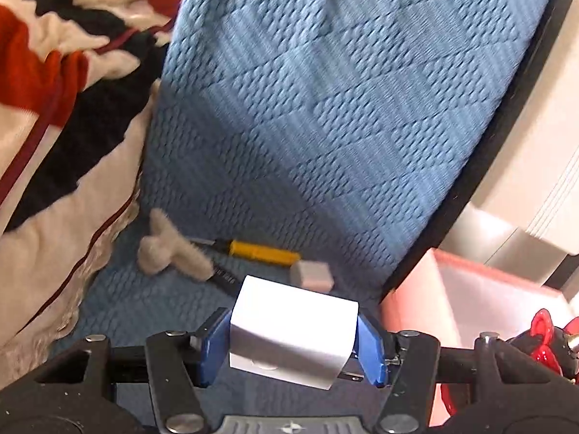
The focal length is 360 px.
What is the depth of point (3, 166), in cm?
18.8
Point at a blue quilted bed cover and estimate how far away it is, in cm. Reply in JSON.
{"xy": [294, 96], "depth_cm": 36.0}
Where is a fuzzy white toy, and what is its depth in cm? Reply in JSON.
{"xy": [170, 249], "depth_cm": 39.3}
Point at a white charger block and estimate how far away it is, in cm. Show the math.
Position in the image: (294, 332)
Edges: (230, 319), (352, 349)
Size in pixels = √((352 - 230)² + (349 - 319)²) = 126 px
True size ≈ 4.7 cm
Depth = focal length × true size / size in pixels = 360 × 4.7 / 126 = 13.4 cm
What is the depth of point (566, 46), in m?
0.286
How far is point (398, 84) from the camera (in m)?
0.346
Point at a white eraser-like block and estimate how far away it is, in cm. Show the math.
Position in the image: (311, 275)
Edges: (289, 271), (333, 280)
Size in pixels = √((333 - 289)² + (280 - 271)²) = 45 px
True size ≈ 5.7 cm
Depth = focal length × true size / size in pixels = 360 × 5.7 / 45 = 45.6 cm
